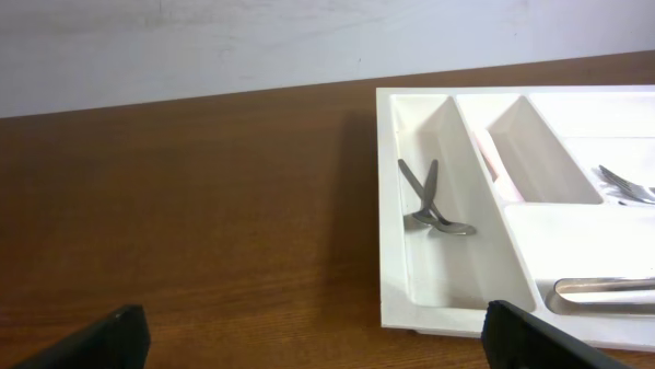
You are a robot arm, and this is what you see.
The tray at <559, 232> lies roughly 0.27 meters from the fingertips.
Relative to the jaws, the side-to-side position of the utensil at <639, 195> is 0.31 meters right.
The approach depth from the fingertips to the utensil at <639, 195> is about 0.24 meters.
